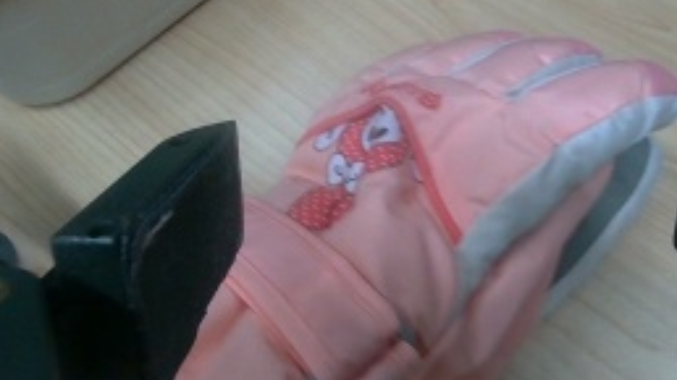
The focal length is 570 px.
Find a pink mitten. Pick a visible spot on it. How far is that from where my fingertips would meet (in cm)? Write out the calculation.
Where the fingertips would meet: pixel (448, 163), depth ≈ 11.2 cm
Pink mitten: pixel (452, 171), depth ≈ 15.5 cm
Ahead = object depth - fingertip depth = 15.5 - 11.2 = 4.3 cm
Right of the fingertips ≈ 0.5 cm
Down from the fingertips ≈ 0.5 cm
Straight-line distance = √(ahead² + right² + down²) = √(4.3² + 0.5² + 0.5²) = 4.4 cm
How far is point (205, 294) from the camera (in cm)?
8.2
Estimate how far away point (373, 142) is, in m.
0.16
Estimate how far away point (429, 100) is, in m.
0.17
